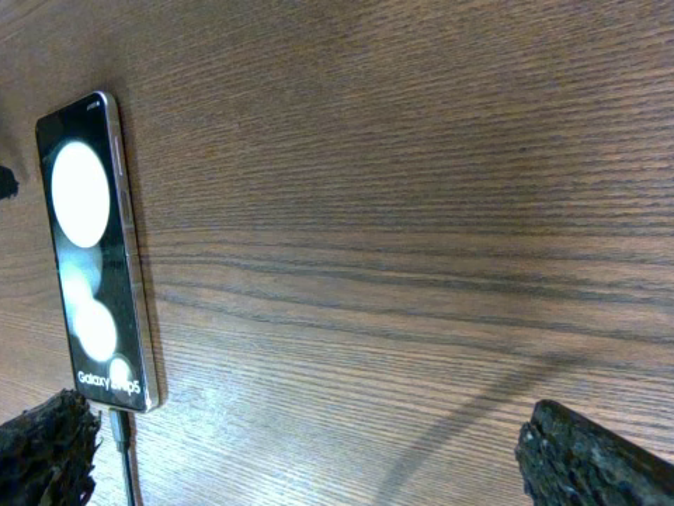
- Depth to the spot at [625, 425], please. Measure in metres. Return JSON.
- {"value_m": 0.131}
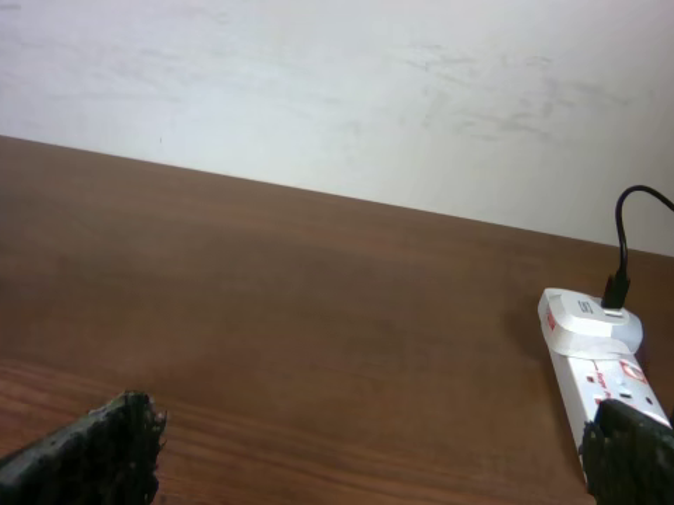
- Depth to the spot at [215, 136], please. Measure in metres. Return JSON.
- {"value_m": 0.632}
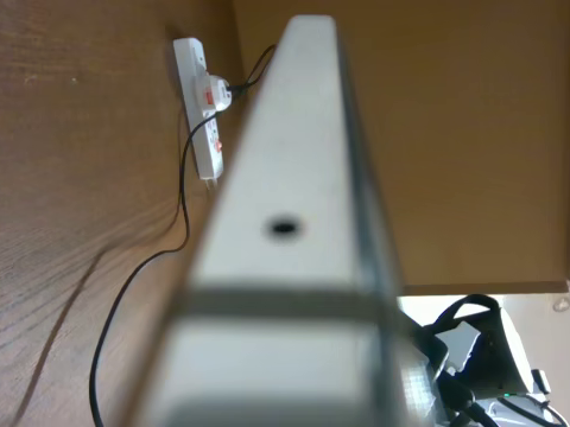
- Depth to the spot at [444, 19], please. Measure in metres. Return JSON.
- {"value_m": 0.759}
